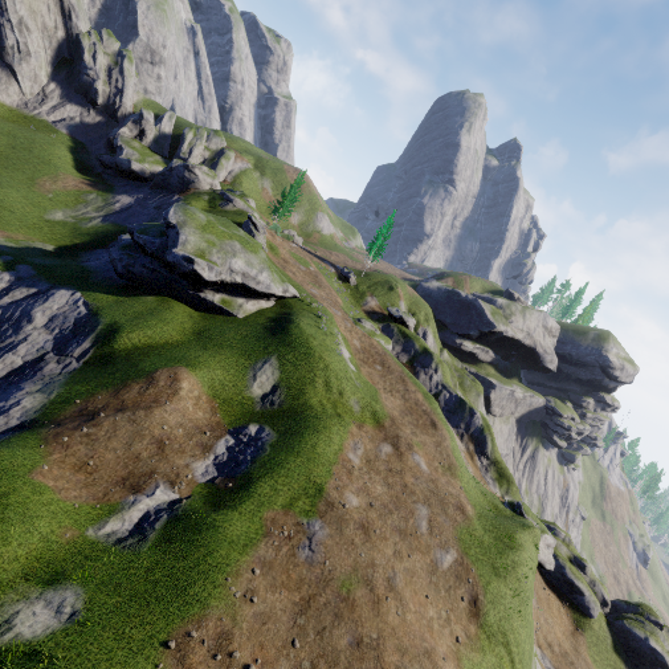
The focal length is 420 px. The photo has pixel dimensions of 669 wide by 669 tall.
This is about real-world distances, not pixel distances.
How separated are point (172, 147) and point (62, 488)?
6262 cm

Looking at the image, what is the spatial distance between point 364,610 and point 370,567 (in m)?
2.29

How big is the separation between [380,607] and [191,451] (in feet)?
41.2

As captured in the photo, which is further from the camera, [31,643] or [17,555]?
[17,555]

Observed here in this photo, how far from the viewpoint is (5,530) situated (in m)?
15.5

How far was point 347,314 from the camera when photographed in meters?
47.5

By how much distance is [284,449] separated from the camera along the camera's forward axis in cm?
2458

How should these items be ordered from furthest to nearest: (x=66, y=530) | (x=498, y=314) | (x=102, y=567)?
1. (x=498, y=314)
2. (x=66, y=530)
3. (x=102, y=567)

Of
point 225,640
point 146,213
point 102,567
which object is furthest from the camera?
point 146,213

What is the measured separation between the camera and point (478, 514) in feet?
92.6

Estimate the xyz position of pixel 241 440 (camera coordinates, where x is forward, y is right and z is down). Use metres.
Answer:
(25.24, -5.62, 6.39)

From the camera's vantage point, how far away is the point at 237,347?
31742 mm

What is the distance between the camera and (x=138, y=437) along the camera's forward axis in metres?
22.7

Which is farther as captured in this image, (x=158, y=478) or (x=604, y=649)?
(x=604, y=649)

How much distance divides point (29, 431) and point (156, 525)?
29.9 ft

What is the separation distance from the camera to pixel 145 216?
5040cm

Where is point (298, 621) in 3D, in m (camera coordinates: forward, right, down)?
(16.39, -1.43, 11.34)

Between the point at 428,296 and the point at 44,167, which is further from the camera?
the point at 428,296

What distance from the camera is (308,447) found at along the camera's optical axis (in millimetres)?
25181

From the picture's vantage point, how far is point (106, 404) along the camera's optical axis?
2431 centimetres

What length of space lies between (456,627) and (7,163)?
64.6m

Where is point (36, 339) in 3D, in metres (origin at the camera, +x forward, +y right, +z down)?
(29.10, -20.93, 0.37)

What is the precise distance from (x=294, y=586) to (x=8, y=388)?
21.2m
